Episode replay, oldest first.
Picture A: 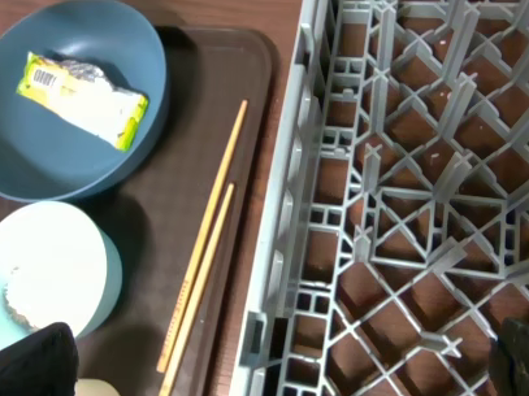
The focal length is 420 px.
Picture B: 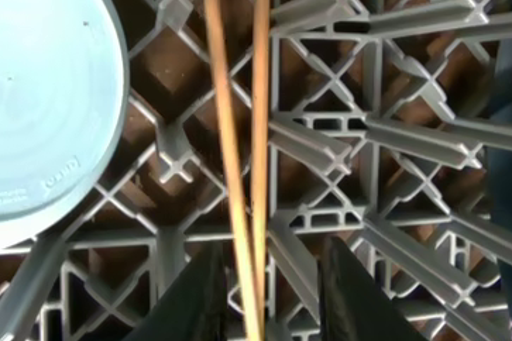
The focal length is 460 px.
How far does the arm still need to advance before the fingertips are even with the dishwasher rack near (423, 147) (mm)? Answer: The dishwasher rack near (423, 147) is 94 millimetres ahead.
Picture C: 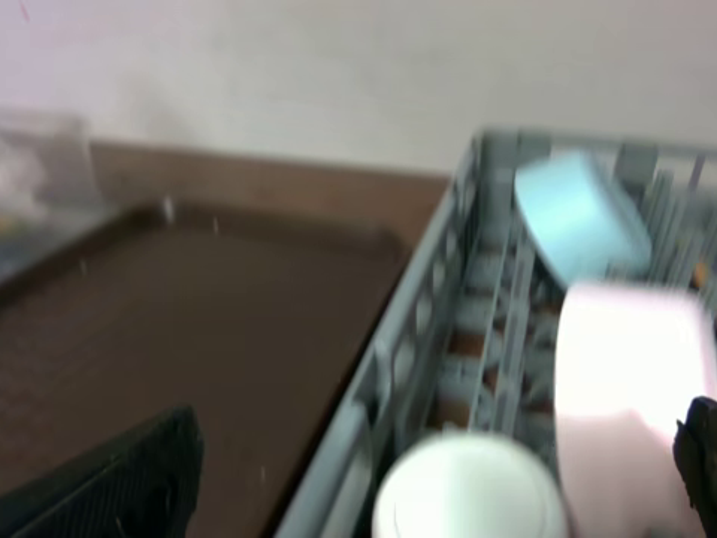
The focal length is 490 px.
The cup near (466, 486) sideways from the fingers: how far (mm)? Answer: Approximately 11 millimetres right.
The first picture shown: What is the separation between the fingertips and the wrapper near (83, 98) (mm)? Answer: About 360 millimetres from the wrapper near (83, 98).
